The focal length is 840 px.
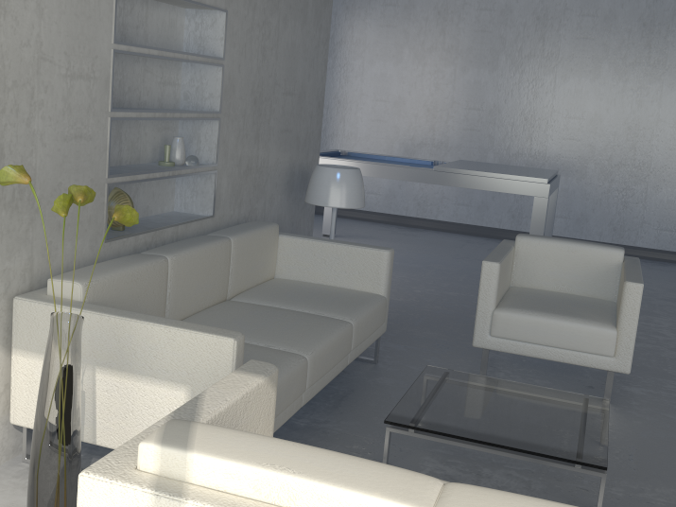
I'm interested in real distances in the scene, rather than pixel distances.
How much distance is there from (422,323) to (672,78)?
4.44 metres

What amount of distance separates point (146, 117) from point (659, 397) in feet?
9.16

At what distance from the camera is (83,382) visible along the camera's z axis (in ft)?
8.77

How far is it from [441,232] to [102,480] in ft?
24.6

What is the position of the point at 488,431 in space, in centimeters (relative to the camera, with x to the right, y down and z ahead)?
(54, 64, 302)

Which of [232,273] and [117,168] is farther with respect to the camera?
[232,273]

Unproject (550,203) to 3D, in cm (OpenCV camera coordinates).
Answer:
(184, -43, 726)

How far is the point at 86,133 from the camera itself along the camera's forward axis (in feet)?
9.88

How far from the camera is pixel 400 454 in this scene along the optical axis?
322 cm

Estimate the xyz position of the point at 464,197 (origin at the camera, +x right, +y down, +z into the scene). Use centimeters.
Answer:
(133, -59, 880)

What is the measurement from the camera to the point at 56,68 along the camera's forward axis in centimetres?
279

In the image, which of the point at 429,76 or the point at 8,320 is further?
the point at 429,76

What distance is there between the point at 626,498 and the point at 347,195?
88.0 inches

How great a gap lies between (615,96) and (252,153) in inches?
197

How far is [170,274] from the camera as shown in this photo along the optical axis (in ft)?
10.8

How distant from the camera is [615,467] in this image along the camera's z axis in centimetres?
329

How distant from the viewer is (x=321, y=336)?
336 cm

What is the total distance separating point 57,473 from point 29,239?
2.80 ft

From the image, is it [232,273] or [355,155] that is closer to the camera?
[232,273]

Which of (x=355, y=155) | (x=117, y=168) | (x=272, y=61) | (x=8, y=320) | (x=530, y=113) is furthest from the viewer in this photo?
(x=530, y=113)

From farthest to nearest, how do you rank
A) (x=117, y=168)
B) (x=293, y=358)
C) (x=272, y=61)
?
1. (x=272, y=61)
2. (x=117, y=168)
3. (x=293, y=358)

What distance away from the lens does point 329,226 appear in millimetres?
7921

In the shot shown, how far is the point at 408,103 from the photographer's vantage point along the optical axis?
8844 mm
